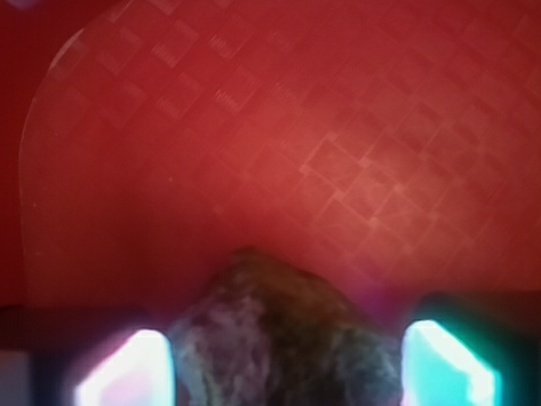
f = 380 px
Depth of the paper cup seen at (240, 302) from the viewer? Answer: I don't see any paper cup in this image.
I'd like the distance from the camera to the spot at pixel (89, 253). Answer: 77 mm
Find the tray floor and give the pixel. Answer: (307, 114)
